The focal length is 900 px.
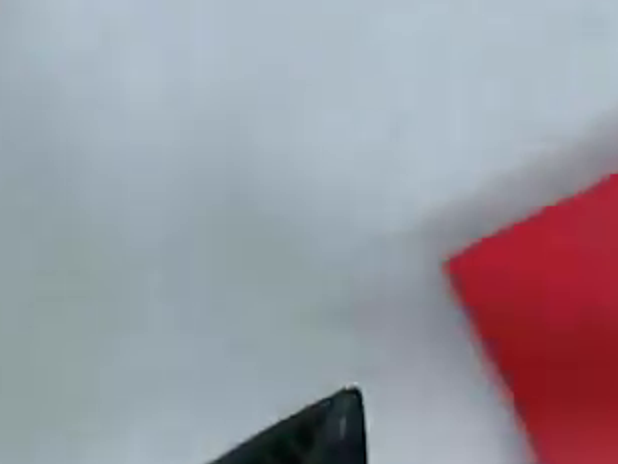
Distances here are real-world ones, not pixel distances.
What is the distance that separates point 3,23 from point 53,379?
2.38 inches

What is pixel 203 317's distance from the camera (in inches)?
6.18

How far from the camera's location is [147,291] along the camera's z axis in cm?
15.8

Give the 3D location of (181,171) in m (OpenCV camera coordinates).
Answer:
(-0.021, -0.010, 0.155)

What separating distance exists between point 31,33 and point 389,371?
81 millimetres

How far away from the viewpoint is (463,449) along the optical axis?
152 mm

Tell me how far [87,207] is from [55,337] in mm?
24

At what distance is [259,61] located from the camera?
0.495 ft

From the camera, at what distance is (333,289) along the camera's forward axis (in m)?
0.153

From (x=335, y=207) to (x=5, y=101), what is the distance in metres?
0.058

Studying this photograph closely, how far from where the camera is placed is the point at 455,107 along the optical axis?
0.146 meters

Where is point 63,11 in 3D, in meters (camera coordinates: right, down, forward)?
(-0.040, -0.036, 0.154)

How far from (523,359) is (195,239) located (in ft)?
0.192

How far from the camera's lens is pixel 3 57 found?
0.157 m

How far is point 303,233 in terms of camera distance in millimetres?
153

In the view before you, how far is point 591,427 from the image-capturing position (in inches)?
5.57

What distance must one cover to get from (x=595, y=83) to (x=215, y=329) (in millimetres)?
76

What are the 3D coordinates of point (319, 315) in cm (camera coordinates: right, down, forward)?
(0.2, 1.4, 15.4)
